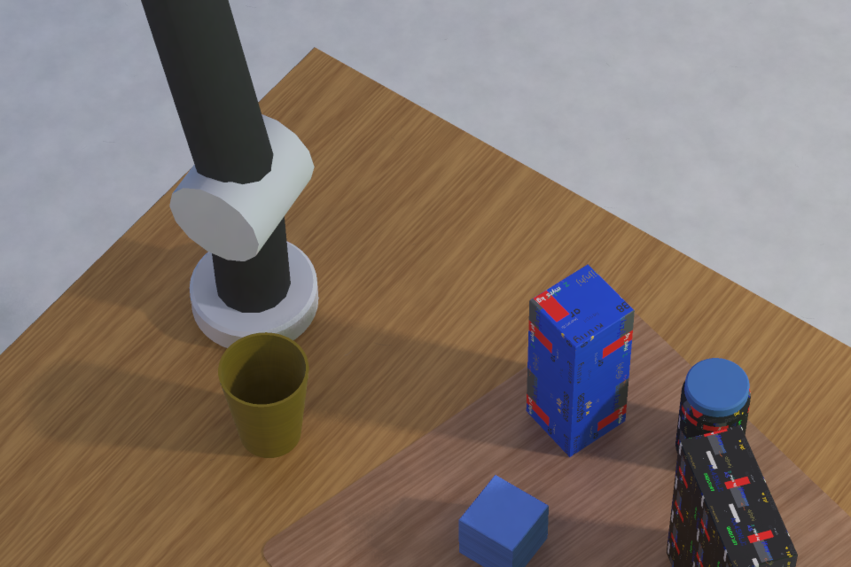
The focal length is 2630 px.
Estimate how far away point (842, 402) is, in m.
2.713
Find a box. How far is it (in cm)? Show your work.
Location: (579, 360)
Edges: (527, 358), (630, 362)
Span in the image = √((630 - 527)² + (362 - 358)²) = 103 px
Physical span ≈ 10.2 cm
Distance = focal length × physical span / span in the image = 2630 × 10.2 / 103 = 260.4 cm
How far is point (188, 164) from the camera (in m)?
3.777
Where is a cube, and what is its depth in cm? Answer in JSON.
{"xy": [503, 526], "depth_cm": 255.4}
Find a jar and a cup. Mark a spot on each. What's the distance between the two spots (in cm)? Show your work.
Jar: at (713, 399), depth ≈ 257.4 cm
Cup: at (265, 392), depth ≈ 269.8 cm
Difference in the image plane ≈ 44.5 cm
Depth difference = 269.8 - 257.4 = 12.4 cm
Total distance = √(difference in the image plane² + depth difference²) = √(44.5² + 12.4²) = 46.2 cm
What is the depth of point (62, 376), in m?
2.746
